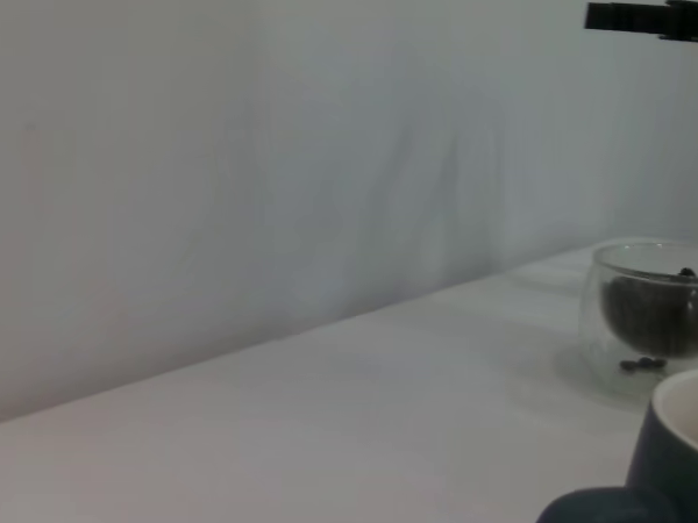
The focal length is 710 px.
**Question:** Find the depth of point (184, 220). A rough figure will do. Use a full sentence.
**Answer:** The z-distance from the camera to point (184, 220) is 0.50 m.

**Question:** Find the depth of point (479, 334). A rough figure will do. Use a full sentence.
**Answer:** The z-distance from the camera to point (479, 334) is 0.59 m.

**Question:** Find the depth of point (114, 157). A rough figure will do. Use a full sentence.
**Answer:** The z-distance from the camera to point (114, 157) is 0.45 m.

